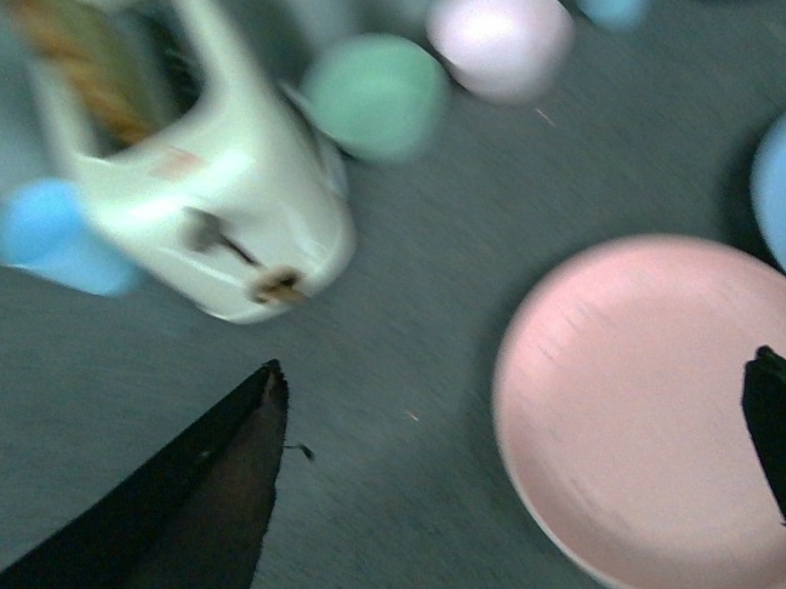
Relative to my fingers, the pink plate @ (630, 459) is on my right.
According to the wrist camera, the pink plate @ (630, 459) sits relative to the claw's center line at 23 cm down.
